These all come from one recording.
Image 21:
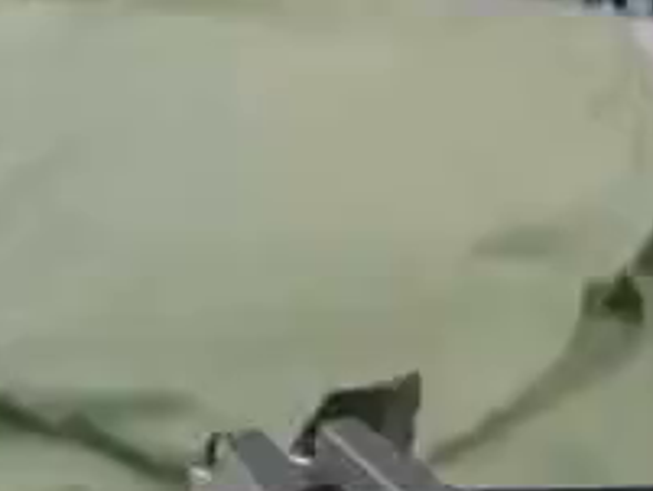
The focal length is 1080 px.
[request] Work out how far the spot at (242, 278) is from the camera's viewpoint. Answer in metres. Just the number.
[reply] 0.345
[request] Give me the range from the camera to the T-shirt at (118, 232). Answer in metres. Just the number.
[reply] 0.371
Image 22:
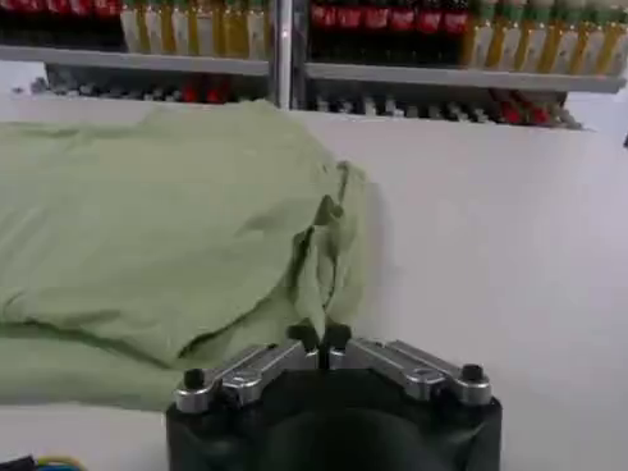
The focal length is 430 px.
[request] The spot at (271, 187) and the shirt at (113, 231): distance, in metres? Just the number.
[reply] 0.134
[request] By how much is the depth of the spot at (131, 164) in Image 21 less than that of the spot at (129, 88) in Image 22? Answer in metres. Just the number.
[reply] 1.073
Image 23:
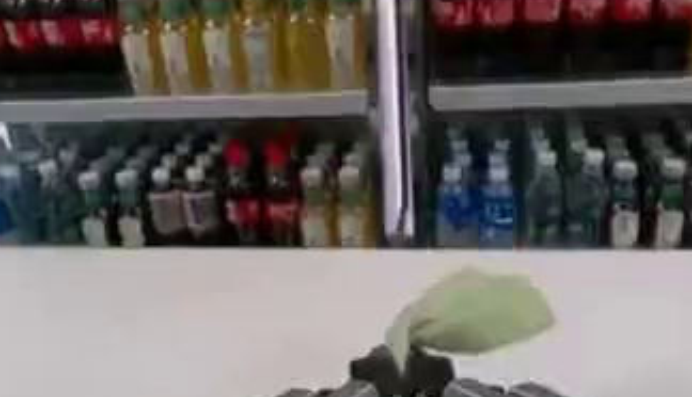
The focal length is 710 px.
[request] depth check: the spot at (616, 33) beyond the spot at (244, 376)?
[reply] Yes
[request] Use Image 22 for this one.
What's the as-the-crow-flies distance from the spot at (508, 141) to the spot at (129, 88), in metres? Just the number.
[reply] 1.370
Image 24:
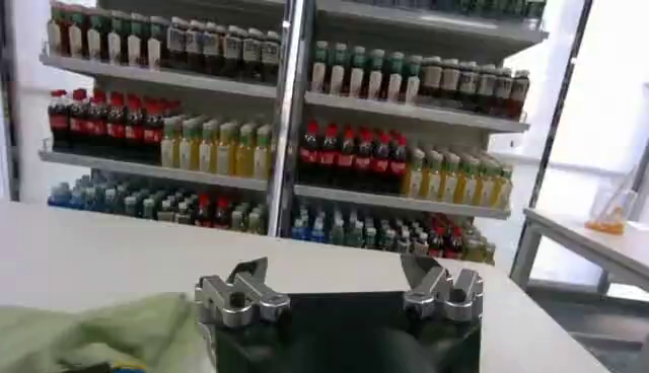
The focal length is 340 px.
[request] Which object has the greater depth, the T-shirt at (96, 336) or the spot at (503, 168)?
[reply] spot at (503, 168)
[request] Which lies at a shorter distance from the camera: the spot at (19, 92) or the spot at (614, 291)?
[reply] spot at (19, 92)
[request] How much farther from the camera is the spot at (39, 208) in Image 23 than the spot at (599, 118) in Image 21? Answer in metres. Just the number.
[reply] 0.966
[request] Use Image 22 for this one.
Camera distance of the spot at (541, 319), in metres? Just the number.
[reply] 0.253
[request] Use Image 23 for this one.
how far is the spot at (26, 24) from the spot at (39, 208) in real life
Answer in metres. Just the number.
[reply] 0.348
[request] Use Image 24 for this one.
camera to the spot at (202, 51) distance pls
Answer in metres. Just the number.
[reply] 1.278
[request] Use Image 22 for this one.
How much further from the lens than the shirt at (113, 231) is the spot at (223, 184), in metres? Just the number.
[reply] 0.065
